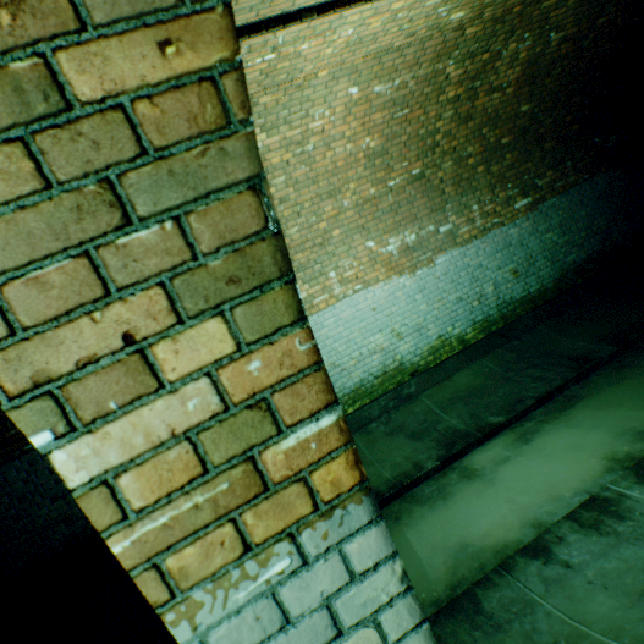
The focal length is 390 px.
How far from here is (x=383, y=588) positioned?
851 millimetres

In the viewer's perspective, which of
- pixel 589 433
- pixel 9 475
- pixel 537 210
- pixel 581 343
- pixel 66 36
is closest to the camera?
pixel 66 36

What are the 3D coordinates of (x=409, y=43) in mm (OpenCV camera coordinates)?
(1011, -3209, 4603)

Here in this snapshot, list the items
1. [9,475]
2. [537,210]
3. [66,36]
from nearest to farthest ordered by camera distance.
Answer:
[66,36]
[9,475]
[537,210]

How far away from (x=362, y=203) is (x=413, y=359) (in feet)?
8.60

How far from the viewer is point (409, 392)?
6.30 metres

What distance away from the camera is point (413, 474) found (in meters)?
4.85

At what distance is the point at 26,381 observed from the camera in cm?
64

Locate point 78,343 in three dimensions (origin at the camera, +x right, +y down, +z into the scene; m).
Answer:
(-0.41, 0.04, 0.66)

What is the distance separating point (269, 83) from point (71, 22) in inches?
149

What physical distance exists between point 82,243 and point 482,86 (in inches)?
268

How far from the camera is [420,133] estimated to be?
232 inches

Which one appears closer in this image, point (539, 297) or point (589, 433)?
point (589, 433)

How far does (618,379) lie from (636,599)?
3.55 m

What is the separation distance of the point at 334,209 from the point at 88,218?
5.42m

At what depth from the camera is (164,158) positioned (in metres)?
0.67

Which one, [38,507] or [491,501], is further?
[38,507]

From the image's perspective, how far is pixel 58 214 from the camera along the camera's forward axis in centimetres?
63

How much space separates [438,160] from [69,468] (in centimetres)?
667

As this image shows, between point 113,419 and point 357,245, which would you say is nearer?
point 113,419

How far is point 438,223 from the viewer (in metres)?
6.54

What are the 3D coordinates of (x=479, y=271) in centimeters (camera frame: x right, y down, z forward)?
(271, -85, 680)

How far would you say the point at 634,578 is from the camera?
98.7 inches
